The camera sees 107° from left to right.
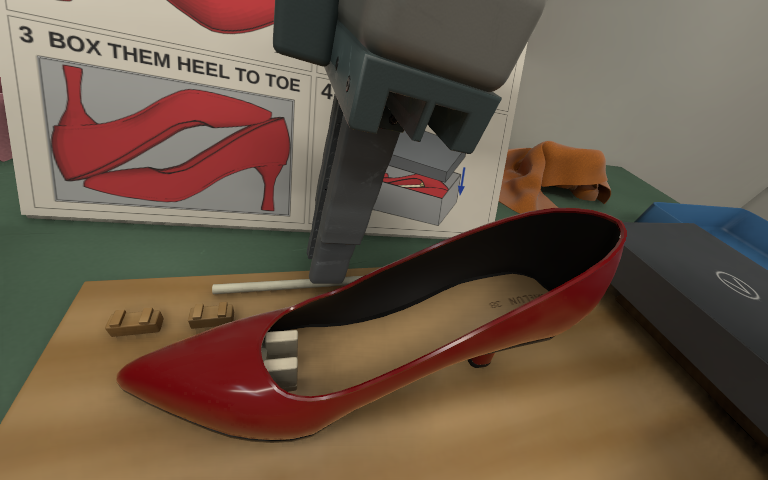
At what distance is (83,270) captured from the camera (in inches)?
7.96

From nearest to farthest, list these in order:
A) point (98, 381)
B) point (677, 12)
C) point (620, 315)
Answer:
point (98, 381) < point (620, 315) < point (677, 12)

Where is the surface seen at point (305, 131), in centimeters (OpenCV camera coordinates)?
(-7.1, -9.8, 25.7)

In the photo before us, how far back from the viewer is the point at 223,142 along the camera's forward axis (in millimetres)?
242

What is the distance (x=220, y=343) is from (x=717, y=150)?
48.44 inches

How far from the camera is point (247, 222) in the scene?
0.858 feet

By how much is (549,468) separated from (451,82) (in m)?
0.214

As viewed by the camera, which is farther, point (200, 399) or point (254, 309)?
point (254, 309)

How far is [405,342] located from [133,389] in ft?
0.449

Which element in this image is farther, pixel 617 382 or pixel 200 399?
pixel 617 382

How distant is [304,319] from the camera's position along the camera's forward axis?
0.192 m

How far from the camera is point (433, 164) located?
0.296 meters

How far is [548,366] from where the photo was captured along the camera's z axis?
22.0 cm

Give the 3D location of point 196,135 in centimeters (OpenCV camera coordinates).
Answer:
(-15.5, -8.6, 23.6)

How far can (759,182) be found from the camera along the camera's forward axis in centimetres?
95.5

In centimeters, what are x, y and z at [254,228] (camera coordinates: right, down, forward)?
(-12.2, -1.1, 26.8)

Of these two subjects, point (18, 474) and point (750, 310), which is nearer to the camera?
point (18, 474)

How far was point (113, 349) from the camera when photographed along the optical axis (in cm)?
16.3

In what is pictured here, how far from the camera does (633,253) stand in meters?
0.253

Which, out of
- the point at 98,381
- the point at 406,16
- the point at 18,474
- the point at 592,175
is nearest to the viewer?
the point at 406,16

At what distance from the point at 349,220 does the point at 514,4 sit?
0.115 meters

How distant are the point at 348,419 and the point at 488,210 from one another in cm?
25.4

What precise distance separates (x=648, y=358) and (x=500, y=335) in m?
0.228
